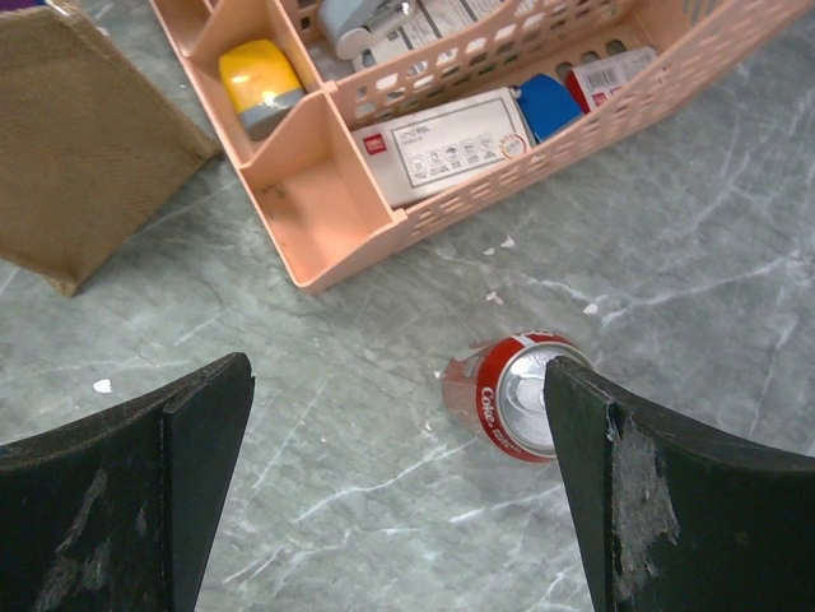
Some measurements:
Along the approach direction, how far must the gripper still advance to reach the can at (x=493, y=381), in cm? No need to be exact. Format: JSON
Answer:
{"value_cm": 4}
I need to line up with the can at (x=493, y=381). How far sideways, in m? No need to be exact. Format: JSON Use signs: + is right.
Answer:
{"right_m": 0.04}
